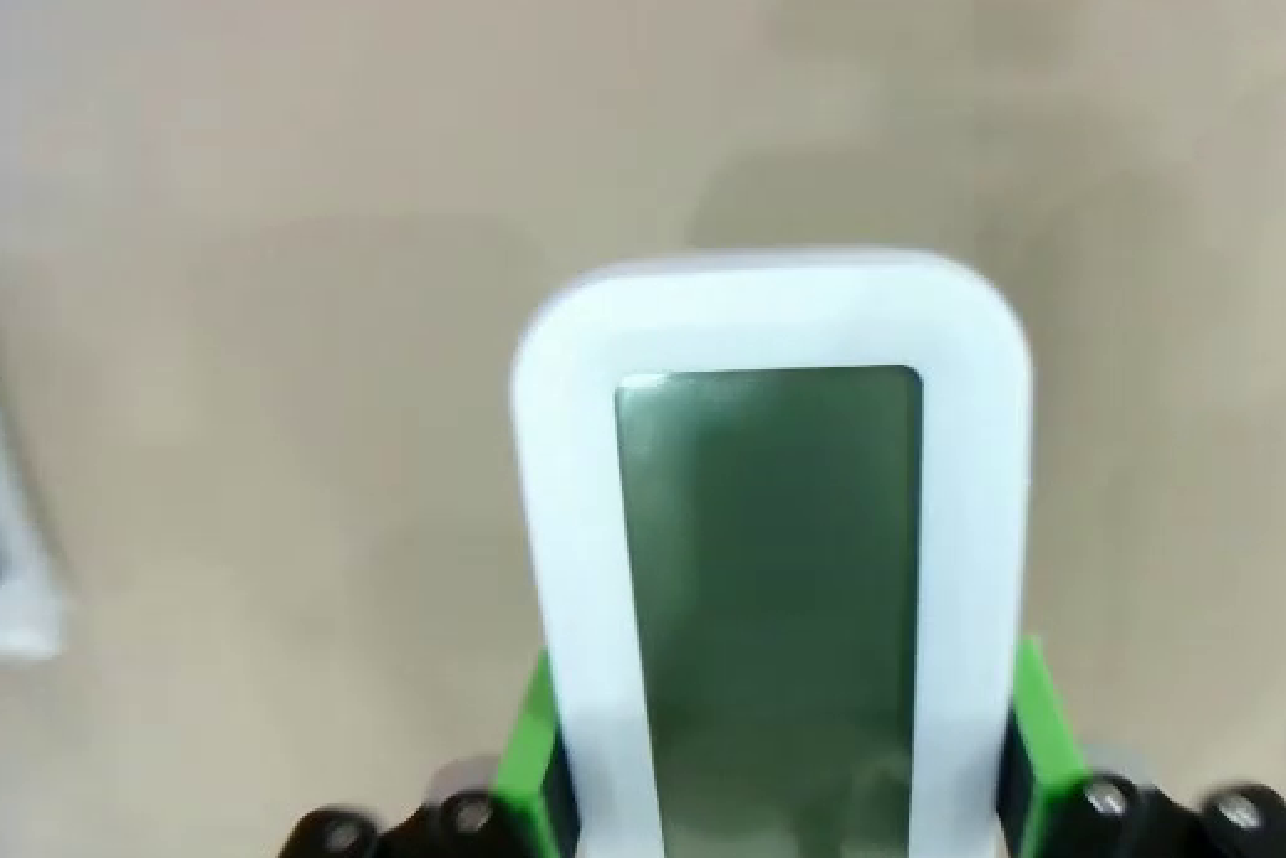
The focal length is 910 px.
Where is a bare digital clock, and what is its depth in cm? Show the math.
Location: (771, 583)
Edges: (545, 621), (1016, 607)
Span in pixels = √((1016 − 545)² + (621 − 607)²) = 471 px
True span ≈ 6.0 cm
Depth = focal length × true span / span in pixels = 910 × 6.0 / 471 = 11.6 cm
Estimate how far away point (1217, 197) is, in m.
0.240
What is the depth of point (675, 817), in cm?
11.9
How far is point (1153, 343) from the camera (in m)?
0.252
